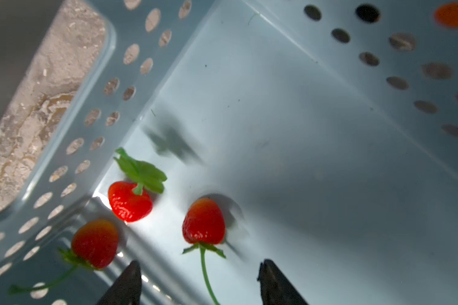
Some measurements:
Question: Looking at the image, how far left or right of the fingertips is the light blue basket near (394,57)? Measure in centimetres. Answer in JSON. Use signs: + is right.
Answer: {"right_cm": 7.4}

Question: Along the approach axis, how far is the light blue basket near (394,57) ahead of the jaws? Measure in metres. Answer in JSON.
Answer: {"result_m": 0.026}

